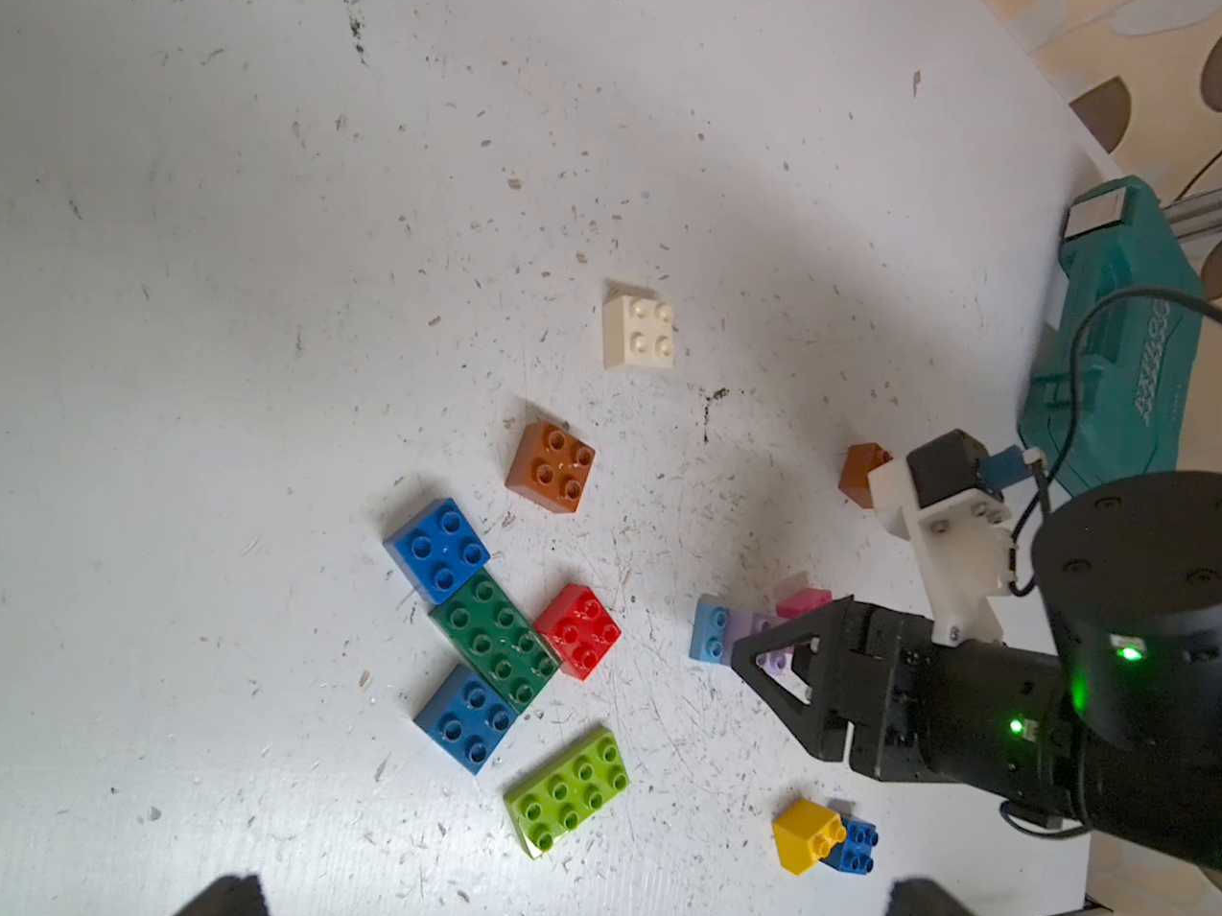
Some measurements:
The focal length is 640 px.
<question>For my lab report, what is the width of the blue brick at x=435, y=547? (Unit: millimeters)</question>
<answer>Looks like 32 mm.</answer>
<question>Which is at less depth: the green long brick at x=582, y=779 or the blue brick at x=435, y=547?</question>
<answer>Pretty sure it's the blue brick.</answer>
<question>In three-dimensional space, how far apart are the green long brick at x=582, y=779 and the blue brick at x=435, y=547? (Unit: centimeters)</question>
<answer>Just about 13.4 cm.</answer>
